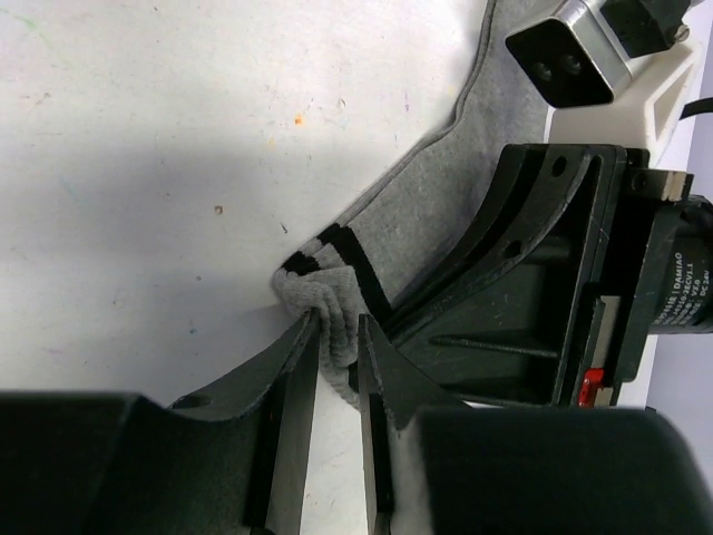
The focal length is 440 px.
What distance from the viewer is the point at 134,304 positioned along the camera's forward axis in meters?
0.13

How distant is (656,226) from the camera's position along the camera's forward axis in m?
0.14

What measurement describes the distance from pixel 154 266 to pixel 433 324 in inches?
3.93

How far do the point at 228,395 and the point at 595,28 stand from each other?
0.552ft

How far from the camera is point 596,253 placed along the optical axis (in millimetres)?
153

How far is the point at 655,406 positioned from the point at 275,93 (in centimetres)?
69.9

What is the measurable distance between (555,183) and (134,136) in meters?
0.14

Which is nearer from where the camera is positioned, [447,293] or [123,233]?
[123,233]

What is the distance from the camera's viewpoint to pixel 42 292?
0.11 metres

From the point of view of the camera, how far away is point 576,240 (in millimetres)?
154

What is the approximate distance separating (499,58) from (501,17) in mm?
20

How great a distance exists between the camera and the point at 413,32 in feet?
0.60

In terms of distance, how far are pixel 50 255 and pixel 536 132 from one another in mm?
242

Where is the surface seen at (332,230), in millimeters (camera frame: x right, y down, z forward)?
(-9, -16, 171)

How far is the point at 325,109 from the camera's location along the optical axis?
0.16 meters

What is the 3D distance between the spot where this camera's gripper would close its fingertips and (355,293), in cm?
2.5

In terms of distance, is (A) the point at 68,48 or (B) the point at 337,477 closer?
(A) the point at 68,48

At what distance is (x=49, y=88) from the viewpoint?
10.6 centimetres

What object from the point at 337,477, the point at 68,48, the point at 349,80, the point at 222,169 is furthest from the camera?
the point at 337,477

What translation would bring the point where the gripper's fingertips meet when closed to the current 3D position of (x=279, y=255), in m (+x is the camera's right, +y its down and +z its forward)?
(-0.021, -0.023, 0.009)

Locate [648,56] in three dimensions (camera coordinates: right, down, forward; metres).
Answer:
(0.106, -0.077, 0.156)

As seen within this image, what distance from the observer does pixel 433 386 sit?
86 millimetres

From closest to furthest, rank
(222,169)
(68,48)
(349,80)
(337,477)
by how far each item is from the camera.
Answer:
(68,48) → (222,169) → (349,80) → (337,477)

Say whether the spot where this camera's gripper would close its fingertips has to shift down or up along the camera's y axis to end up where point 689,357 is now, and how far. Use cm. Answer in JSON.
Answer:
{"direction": "down", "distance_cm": 9.7}

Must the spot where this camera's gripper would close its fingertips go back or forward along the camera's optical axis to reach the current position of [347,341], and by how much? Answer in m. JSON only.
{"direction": "forward", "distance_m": 0.022}

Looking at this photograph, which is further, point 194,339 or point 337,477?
point 337,477

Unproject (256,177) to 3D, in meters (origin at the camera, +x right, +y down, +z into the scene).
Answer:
(-0.033, -0.031, 0.147)
